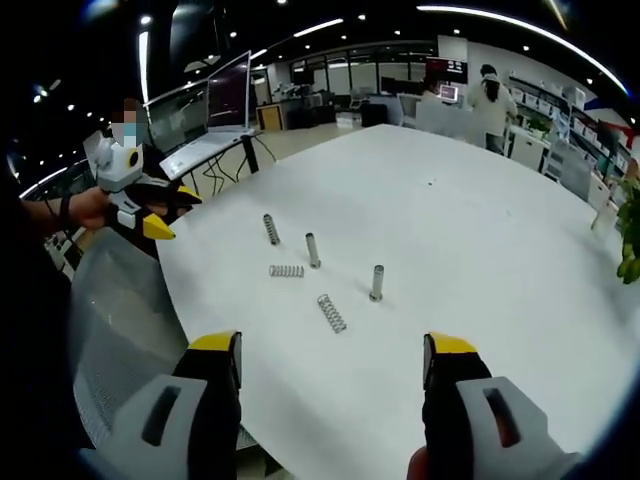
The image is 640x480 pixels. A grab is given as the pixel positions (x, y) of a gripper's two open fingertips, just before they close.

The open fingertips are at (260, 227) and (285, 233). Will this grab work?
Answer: Yes

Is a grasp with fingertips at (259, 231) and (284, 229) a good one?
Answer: Yes

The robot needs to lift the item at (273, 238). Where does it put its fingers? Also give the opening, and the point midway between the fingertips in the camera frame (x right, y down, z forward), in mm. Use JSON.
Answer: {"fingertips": [[262, 234], [281, 227]], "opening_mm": 35, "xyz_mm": [-95, -23, 349]}

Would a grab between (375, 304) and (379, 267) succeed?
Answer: Yes

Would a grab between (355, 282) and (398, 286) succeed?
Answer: Yes

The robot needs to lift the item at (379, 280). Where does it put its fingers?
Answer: [[357, 292], [395, 277]]

